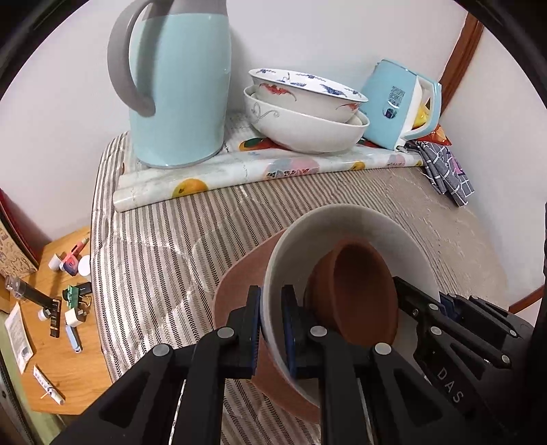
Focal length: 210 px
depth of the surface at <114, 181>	20.0 cm.
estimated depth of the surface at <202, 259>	18.3 cm.
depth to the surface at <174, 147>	20.3 cm.
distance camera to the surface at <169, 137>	19.2 cm.
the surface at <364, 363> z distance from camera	6.2 cm.
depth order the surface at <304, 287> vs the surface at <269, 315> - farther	The surface at <304, 287>.
